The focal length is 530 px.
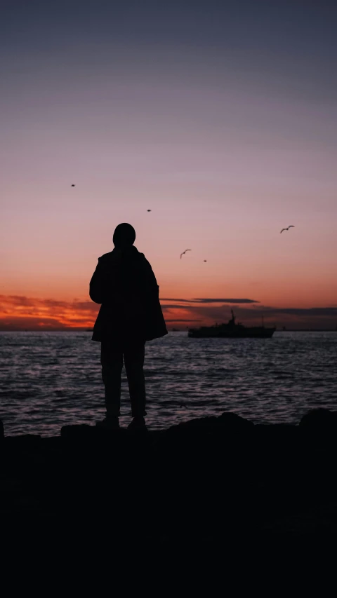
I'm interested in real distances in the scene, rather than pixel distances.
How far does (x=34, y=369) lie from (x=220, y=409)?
85.5 feet

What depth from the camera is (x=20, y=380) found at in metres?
31.6

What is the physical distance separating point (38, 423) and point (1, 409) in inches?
158

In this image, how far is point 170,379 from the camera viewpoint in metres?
31.8

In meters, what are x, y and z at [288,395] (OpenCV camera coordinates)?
(5.24, 4.24, 23.27)

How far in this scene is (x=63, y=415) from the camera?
675 inches

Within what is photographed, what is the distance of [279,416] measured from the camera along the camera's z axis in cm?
1702

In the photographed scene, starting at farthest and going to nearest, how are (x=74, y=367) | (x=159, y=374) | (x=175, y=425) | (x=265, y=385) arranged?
(x=74, y=367), (x=159, y=374), (x=265, y=385), (x=175, y=425)

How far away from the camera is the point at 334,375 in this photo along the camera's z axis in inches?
1411

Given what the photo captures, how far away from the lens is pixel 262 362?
5350cm

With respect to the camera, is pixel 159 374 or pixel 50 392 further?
pixel 159 374

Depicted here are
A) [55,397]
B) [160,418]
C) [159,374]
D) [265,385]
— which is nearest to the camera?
[160,418]

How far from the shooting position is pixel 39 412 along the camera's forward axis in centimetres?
1800

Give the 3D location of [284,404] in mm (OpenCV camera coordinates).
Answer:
(4418, 4004, 20203)

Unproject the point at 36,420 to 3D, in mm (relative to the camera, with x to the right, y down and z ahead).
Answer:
(-3968, 3682, 16016)

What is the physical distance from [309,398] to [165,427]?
986 cm

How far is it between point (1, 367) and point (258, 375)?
2207 centimetres

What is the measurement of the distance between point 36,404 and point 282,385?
1374 cm

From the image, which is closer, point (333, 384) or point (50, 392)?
point (50, 392)

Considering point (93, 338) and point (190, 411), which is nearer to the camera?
point (93, 338)

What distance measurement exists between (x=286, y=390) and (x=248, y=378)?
715 centimetres

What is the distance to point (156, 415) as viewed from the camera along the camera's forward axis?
1683 cm

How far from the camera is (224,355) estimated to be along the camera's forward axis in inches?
2943
